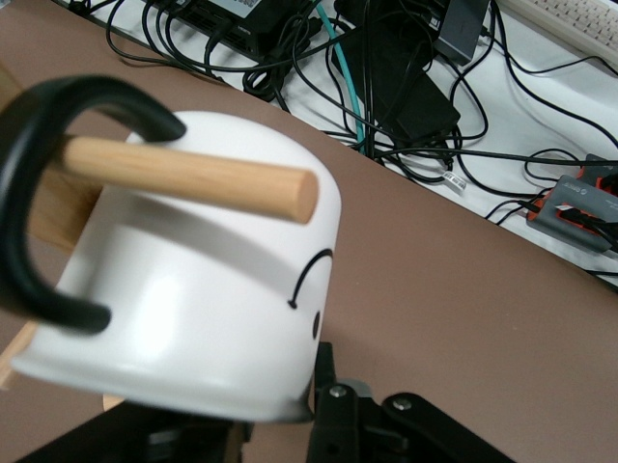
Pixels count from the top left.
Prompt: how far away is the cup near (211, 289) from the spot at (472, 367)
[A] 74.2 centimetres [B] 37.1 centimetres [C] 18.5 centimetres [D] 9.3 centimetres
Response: [B]

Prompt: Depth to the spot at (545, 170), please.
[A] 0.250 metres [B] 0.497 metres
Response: [B]

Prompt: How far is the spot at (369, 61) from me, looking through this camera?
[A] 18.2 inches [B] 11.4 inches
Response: [A]

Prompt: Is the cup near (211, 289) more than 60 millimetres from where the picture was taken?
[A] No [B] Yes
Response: [B]

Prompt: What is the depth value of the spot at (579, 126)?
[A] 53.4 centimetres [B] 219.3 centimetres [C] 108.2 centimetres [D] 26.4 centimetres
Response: [A]

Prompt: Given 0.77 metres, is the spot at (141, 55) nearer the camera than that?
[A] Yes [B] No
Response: [A]

